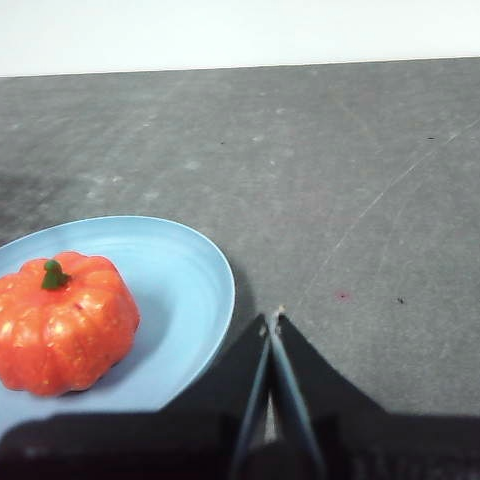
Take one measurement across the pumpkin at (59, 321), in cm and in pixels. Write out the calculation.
Real size ~ 7.8 cm
Opposite edges: (40, 258), (80, 390)
Size in pixels = sqrt((80 - 40)**2 + (390 - 258)**2) = 138 px
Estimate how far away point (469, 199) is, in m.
0.377
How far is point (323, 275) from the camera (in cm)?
31.7
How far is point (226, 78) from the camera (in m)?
0.692
